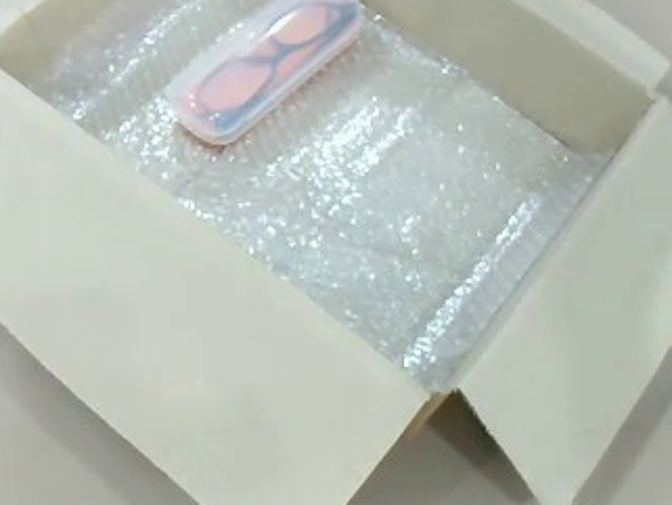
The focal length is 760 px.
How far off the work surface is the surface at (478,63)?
about 0.026m
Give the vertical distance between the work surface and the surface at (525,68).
about 0.046m
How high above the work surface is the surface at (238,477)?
about 0.046m
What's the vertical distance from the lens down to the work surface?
about 0.451m
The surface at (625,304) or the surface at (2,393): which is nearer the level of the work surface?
the surface at (2,393)
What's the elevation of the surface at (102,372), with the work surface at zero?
about 0.041m
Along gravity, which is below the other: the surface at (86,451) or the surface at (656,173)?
the surface at (86,451)
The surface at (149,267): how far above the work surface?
about 0.080m
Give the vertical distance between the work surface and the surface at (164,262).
about 0.084m
